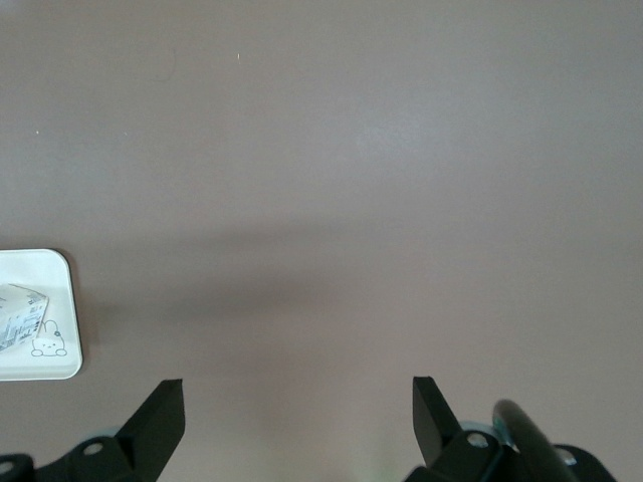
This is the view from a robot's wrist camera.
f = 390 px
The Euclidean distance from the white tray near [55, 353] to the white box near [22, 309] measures 94 millimetres.
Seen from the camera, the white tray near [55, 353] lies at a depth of 637 millimetres.
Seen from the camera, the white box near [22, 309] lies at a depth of 593 millimetres.
